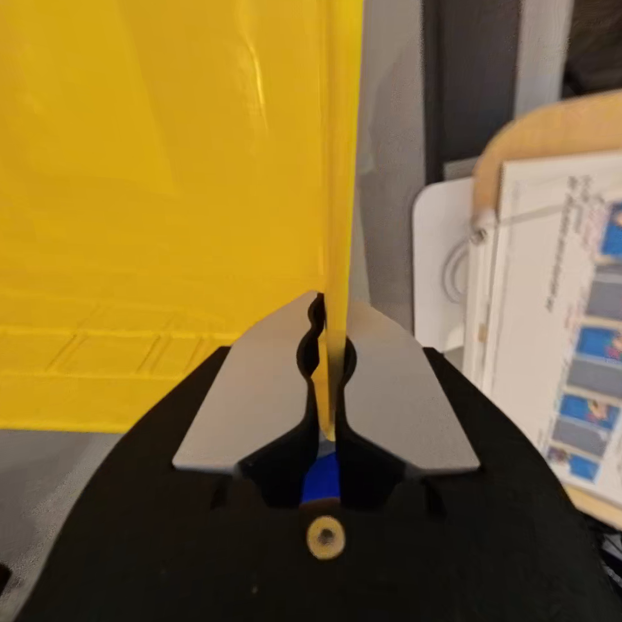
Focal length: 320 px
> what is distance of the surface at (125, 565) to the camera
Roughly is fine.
approximately 5 centimeters
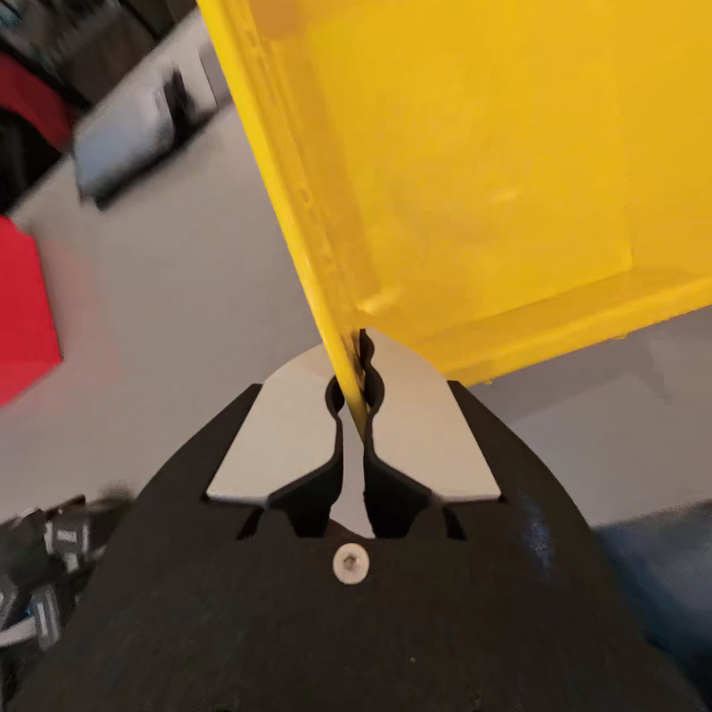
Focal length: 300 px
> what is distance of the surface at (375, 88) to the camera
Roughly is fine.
approximately 17 centimeters
